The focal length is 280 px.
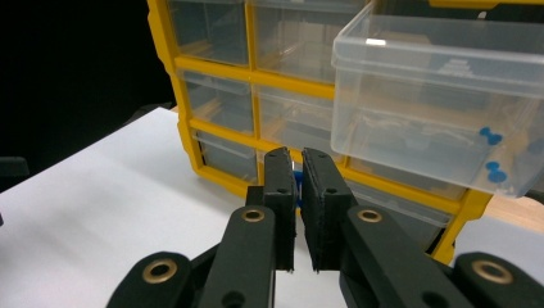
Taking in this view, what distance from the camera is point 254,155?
386mm

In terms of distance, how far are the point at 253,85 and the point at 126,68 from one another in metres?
1.38

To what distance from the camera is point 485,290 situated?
0.05 meters

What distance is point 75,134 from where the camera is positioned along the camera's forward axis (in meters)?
1.29

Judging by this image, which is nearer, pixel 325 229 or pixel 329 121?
pixel 325 229

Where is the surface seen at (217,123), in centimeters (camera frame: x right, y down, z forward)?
(-7.7, -4.3, 40.0)

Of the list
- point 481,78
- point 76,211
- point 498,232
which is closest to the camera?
point 481,78

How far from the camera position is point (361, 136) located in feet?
0.60

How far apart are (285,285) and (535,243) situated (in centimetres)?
33.9

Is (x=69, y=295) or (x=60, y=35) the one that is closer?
(x=69, y=295)

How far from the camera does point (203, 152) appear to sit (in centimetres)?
46.5

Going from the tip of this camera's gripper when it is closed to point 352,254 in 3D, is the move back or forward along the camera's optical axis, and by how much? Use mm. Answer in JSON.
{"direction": "back", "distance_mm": 41}

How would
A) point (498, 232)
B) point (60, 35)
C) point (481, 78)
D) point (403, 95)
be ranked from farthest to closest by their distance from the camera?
1. point (60, 35)
2. point (498, 232)
3. point (403, 95)
4. point (481, 78)

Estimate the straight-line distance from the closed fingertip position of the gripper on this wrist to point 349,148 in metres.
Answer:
0.09

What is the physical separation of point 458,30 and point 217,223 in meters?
0.36

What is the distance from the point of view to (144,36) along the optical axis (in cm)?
146.7

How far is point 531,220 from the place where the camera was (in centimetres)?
40.5

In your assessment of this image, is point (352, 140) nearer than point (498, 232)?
Yes

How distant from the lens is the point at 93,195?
0.47 m

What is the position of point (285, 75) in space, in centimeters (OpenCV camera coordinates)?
(1.5, -8.5, 29.9)

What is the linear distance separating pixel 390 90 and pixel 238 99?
0.22 metres

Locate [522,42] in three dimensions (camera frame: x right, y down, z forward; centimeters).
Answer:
(15.0, -6.6, 16.5)

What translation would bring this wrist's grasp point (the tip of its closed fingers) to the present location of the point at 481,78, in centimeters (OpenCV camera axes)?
(8.3, -3.9, 0.8)

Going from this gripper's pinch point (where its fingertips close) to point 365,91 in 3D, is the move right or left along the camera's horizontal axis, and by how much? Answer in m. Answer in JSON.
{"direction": "right", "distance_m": 0.046}

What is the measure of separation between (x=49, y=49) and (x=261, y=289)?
143.6 cm

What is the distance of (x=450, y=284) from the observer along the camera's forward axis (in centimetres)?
4.9
